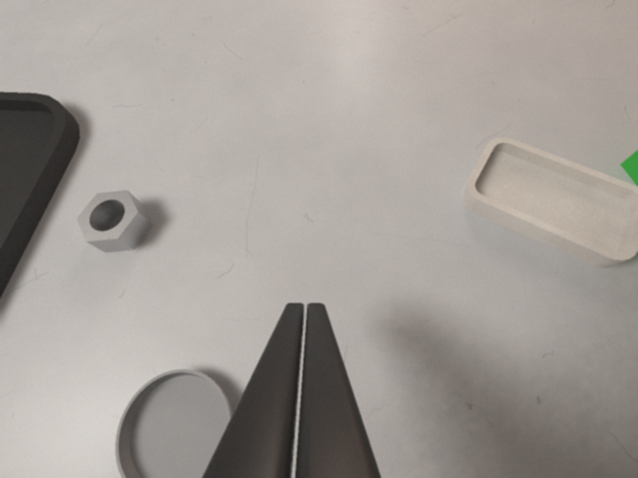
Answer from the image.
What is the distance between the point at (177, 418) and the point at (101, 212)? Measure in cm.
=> About 12.7cm.
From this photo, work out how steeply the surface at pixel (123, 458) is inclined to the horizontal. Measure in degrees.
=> About 80°.
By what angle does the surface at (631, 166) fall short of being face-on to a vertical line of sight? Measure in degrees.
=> About 90°.
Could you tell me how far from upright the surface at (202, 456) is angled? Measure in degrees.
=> About 90°.
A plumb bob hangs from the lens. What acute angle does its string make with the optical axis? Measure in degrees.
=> About 25°.
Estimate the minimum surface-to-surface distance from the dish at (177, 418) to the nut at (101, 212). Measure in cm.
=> About 7.8cm.
